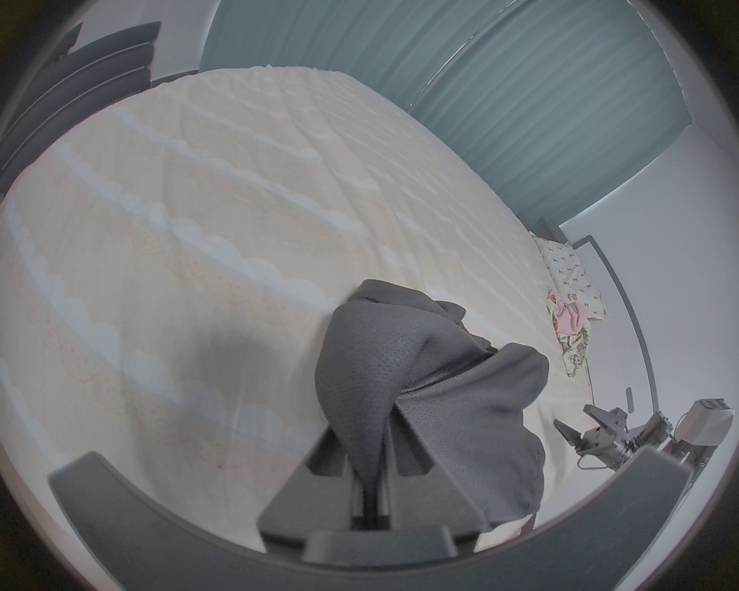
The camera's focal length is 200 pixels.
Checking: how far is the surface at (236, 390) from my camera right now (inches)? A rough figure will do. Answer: 3 inches
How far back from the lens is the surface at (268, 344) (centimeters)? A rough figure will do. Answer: 10 centimeters
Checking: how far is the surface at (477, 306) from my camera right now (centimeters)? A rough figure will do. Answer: 24 centimeters
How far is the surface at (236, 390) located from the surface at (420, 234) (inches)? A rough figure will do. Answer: 9 inches
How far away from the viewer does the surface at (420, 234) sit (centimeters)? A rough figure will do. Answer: 23 centimeters
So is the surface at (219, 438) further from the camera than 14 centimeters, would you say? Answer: No
